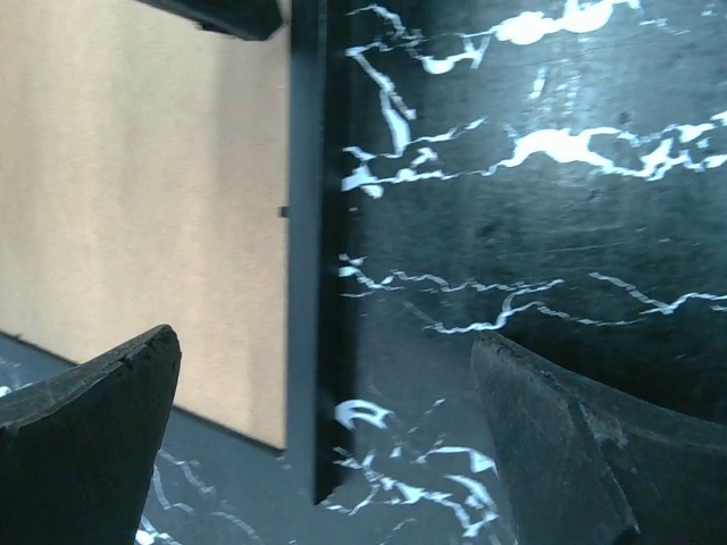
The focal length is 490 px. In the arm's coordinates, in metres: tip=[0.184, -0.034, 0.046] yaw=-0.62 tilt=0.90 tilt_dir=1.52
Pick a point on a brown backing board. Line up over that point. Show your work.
Brown backing board: pixel (123, 107)
Going straight down, the gripper lands at: (378, 314)
Gap right in the picture ≈ -0.137 m
Gap up in the picture ≈ 0.084 m
Picture right, in the arm's axes = (cos(yaw), sin(yaw)) = (cos(-0.62), sin(-0.62)) = (0.814, -0.581)
Picture up, in the arm's axes = (-sin(yaw), cos(yaw)) = (0.581, 0.814)
Move = gap right × picture right + gap up × picture up = -0.137 × (0.814, -0.581) + 0.084 × (0.581, 0.814) = (-0.063, 0.148) m
Target = tip + move = (0.184, -0.034) + (-0.063, 0.148) = (0.121, 0.114) m
Distance to move = √((-0.063)² + 0.148²) = 0.161 m
Already lined up (within 0.02 m)? 0.161 ≥ 0.02, so no
